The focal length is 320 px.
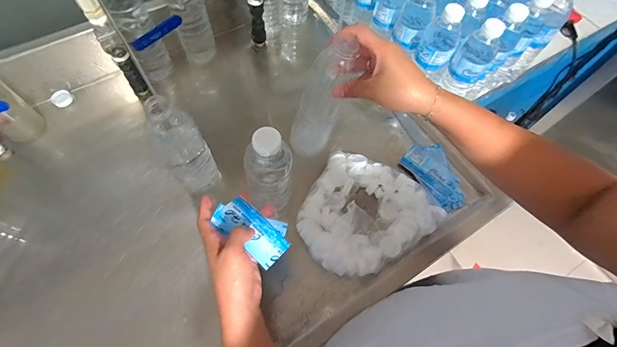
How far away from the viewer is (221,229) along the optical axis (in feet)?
1.352

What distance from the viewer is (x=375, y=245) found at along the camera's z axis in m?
0.497

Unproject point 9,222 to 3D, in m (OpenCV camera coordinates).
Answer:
(-0.572, 0.093, 0.621)

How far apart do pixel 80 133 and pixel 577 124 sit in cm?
226.0

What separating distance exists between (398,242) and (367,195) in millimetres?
95

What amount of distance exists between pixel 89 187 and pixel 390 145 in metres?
0.615

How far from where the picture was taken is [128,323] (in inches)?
19.35

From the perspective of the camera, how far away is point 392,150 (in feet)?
1.947

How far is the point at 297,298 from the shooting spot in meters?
0.471

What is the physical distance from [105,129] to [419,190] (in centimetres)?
59.8

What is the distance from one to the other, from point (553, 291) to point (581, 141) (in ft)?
6.782

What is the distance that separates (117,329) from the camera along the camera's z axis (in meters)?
0.485

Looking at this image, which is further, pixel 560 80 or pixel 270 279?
pixel 560 80

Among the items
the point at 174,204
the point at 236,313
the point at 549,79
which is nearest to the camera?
the point at 236,313

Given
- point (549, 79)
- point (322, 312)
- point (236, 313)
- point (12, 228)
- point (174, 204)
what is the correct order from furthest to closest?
point (549, 79) > point (12, 228) > point (174, 204) > point (322, 312) > point (236, 313)

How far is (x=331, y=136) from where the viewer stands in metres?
0.506

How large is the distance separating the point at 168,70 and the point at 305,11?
12.49 inches

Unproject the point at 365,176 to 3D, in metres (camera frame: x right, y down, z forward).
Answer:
(0.093, 0.004, 0.533)

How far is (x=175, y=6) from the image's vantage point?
549 mm

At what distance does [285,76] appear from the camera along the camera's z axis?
2.445 ft

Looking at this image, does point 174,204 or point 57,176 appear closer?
point 174,204

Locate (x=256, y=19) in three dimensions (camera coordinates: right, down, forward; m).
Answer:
(-0.099, -0.296, 0.623)
